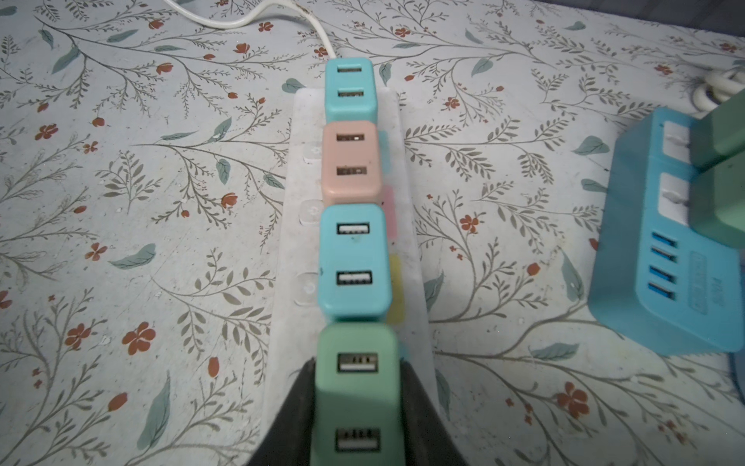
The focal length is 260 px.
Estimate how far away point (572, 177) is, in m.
0.202
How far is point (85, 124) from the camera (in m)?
0.220
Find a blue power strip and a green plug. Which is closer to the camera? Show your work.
Blue power strip: at (666, 292), depth ≈ 13.7 cm
Green plug: at (358, 428), depth ≈ 7.2 cm
Depths: 7.2 < 13.7
Closer: green plug
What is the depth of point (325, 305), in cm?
8.8
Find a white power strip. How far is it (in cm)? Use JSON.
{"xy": [298, 321], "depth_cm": 12.7}
